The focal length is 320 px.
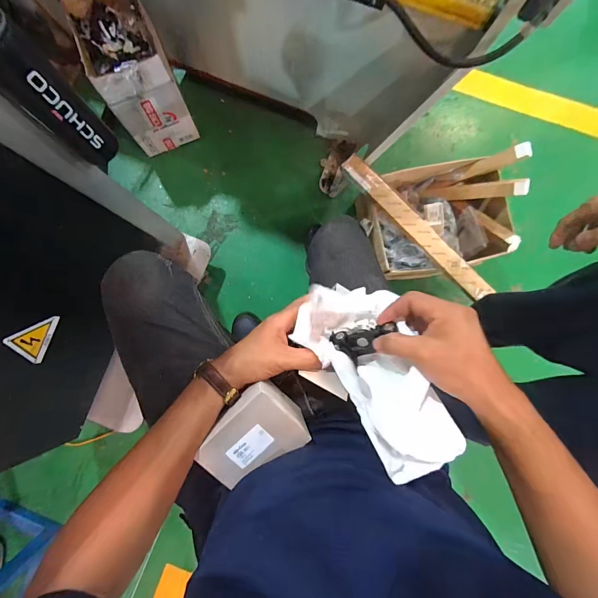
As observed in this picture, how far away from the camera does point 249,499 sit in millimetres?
347

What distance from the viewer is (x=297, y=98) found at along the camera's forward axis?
109.2 cm

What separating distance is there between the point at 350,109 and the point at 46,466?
5.747 ft

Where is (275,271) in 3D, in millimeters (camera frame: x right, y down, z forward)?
(-89, -102, 1149)

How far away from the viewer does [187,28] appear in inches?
37.48

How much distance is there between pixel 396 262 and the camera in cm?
101.0

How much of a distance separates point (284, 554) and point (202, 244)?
92.5 centimetres

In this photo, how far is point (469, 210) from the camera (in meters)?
1.090

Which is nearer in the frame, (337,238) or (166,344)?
(166,344)

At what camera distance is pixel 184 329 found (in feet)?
1.538

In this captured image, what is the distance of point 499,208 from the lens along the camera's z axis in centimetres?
106.9

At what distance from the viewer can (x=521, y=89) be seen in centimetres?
130.4

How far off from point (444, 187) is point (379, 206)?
260 mm

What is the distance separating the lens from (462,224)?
1114 mm

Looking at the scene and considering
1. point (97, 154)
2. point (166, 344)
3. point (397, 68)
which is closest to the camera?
point (166, 344)

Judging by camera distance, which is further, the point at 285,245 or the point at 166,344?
the point at 285,245

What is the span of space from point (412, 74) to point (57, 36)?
1.270m

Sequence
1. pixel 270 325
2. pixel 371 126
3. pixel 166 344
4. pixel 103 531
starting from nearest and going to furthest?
1. pixel 103 531
2. pixel 270 325
3. pixel 166 344
4. pixel 371 126

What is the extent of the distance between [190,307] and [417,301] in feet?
1.081

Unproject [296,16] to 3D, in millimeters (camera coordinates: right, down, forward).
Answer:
(-9, -741, 821)

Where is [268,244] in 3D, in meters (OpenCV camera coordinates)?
(-0.117, -0.203, 1.161)

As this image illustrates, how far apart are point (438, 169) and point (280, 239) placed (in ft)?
1.875

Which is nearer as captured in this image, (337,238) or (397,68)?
(337,238)
